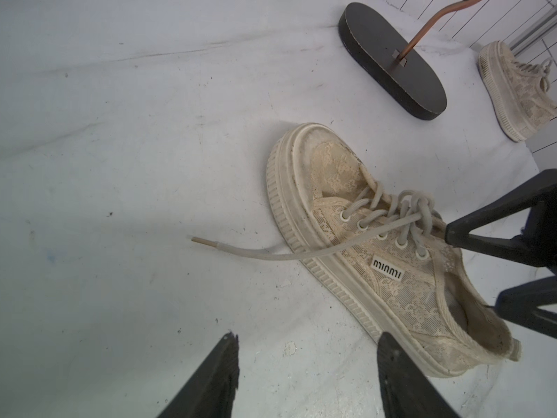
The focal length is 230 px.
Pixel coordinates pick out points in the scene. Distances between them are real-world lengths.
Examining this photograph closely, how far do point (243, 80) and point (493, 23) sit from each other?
68.4 centimetres

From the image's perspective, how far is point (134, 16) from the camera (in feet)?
0.741

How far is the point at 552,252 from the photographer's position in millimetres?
147

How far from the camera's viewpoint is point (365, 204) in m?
0.189

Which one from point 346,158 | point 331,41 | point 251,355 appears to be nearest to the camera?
point 251,355

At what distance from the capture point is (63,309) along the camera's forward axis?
14.8 centimetres

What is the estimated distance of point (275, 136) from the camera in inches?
9.50

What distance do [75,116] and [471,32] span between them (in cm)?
79.0

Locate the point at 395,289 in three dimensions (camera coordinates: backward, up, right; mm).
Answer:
(-172, -58, 91)

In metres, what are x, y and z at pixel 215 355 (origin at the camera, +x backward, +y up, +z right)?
(-0.081, -0.046, -0.021)

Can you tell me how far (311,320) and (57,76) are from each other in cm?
25.9

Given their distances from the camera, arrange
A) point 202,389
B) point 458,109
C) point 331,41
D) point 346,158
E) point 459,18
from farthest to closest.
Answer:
1. point 459,18
2. point 458,109
3. point 331,41
4. point 346,158
5. point 202,389

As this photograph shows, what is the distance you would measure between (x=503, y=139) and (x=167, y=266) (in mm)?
664

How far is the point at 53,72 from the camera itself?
0.186 m

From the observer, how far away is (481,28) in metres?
0.526

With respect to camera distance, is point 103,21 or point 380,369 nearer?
point 380,369

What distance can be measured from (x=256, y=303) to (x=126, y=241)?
10.0 cm

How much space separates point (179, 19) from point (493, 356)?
0.380m

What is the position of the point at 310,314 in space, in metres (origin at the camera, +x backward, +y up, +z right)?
(-0.198, -0.084, 0.029)

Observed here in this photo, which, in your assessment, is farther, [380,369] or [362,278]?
[362,278]

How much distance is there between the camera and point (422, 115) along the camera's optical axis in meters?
0.348

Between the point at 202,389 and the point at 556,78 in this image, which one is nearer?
the point at 202,389

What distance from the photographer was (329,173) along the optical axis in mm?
206
